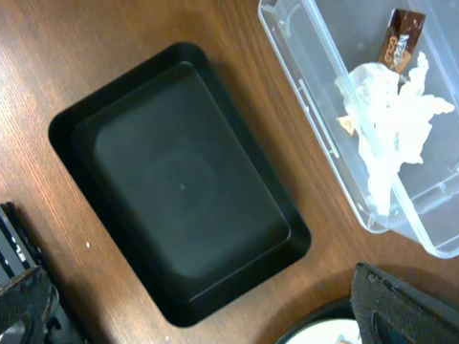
Operator: Give me the fingertip distance to the shallow black tray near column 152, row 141. Report lengths in centimetres. Reply in plain English.
Robot: It measures 28.4cm.
Operator: Is the paper near column 399, row 111 left or right of the gripper, and by how much? Report lengths in centimetres. Reply in plain English.
Robot: Approximately 21.4cm right.
Operator: Estimate how much forward motion is left before the fingertips come level with the paper near column 399, row 111. Report lengths in centimetres. Reply in plain English.
Robot: About 26.4cm, forward only.
